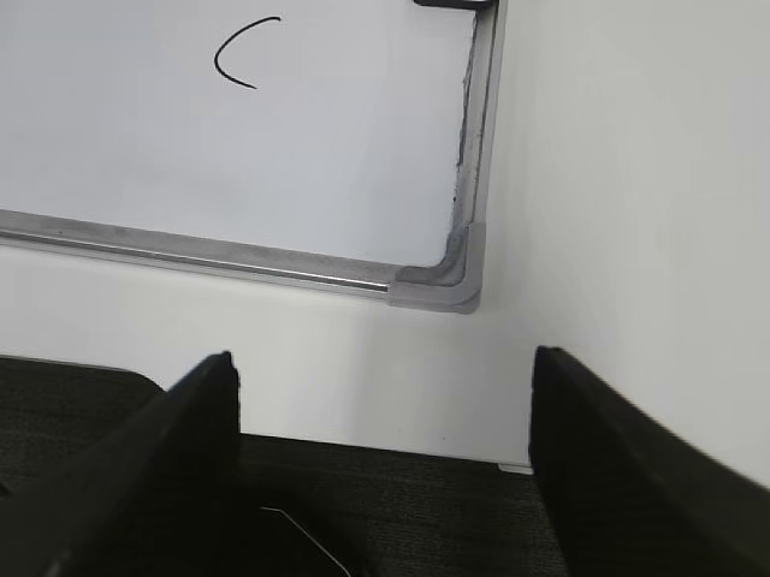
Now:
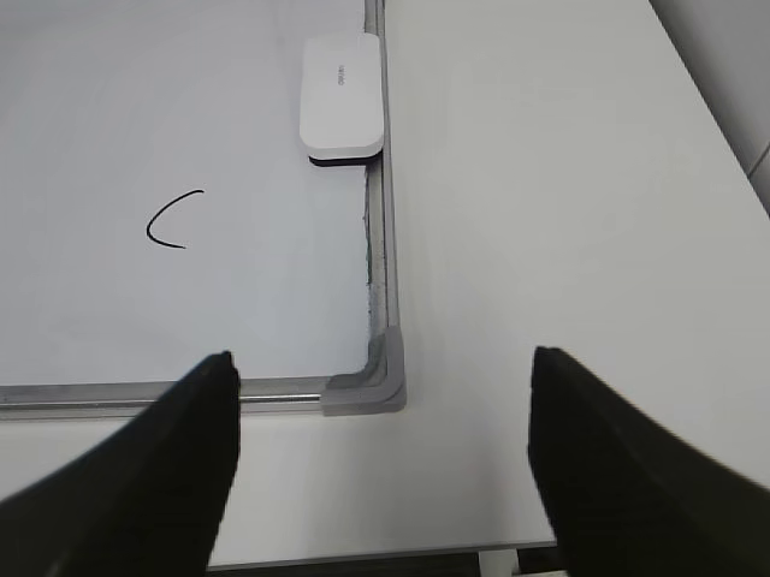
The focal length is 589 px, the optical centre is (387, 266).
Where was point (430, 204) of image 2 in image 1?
[544, 73]
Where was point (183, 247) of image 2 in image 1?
[254, 87]
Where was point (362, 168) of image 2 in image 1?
[472, 14]
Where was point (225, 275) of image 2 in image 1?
[297, 129]
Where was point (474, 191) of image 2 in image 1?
[602, 63]
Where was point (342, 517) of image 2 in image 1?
[394, 413]
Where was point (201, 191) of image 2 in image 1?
[278, 19]
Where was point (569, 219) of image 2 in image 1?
[713, 117]
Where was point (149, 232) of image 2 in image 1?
[217, 64]
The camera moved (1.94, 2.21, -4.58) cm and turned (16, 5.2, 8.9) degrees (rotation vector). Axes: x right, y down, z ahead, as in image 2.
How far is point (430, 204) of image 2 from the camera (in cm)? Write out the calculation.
Same point in image 1: (544, 73)
Lens distortion: small
Without the rotation = (544, 73) rotated by (-16, -5.2, -8.9) degrees = (464, 229)
Parallax in x = 464 − 430 = 34 px
Pixels from centre = 464 − 387 = 77 px
Depth = (focal length × move right − pixels from centre × move ahead) / parallax = (589 × 1.94 − 77 × (-4.58)) / 34 = (1142.66 − (-352.66)) / 34 = 1495.32 / 34 = 44.0 cm
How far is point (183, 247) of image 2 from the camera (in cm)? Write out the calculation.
Same point in image 1: (254, 87)
Lens distortion: small
Without the rotation = (254, 87) rotated by (-16, -5.2, -8.9) degrees = (189, 280)
Parallax in y = 280 − 247 = 33 px
Pixels from centre = 280 − 266 = 14 px
Depth = (focal length × move down − pixels from centre × move ahead) / parallax = (589 × 2.21 − 14 × (-4.58)) / 33 = (1301.69 − (-64.12)) / 33 = 1365.81 / 33 = 41.4 cm
